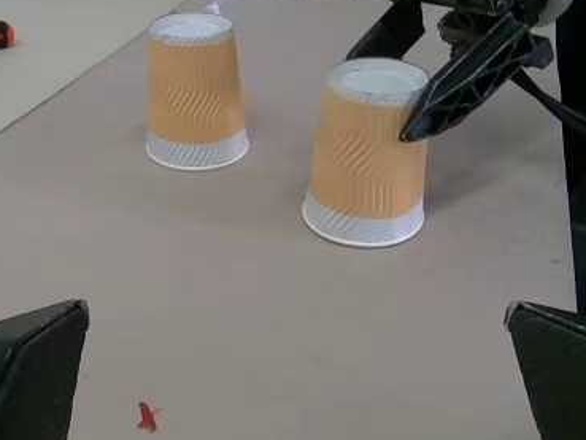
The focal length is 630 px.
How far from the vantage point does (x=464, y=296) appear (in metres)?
0.326

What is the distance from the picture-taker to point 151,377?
27.0 centimetres

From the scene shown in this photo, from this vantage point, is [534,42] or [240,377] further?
[534,42]

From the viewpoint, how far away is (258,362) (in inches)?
11.03

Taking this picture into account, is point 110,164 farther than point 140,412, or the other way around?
point 110,164

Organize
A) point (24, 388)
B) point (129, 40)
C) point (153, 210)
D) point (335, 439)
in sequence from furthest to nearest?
point (129, 40) > point (153, 210) > point (335, 439) > point (24, 388)

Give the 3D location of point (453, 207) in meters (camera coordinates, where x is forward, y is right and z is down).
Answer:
(0.396, 0.098, -0.007)

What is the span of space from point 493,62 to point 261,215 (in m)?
0.151

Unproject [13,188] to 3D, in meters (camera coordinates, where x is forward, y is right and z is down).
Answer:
(0.397, -0.182, -0.021)

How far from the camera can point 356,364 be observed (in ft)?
0.928

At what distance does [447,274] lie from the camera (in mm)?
341

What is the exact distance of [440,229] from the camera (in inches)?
14.77

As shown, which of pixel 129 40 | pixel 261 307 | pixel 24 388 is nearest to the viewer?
pixel 24 388

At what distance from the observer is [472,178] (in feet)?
1.396

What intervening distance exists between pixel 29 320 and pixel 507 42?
303mm

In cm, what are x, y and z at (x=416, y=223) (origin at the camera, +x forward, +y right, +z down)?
(37.1, 7.1, 0.3)

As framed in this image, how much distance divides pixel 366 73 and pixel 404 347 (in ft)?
0.488

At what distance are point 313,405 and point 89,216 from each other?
19.2cm

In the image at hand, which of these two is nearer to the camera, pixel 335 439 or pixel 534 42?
pixel 335 439

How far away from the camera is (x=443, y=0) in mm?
372

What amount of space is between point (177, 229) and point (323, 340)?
0.121 m

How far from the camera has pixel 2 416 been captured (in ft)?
0.213
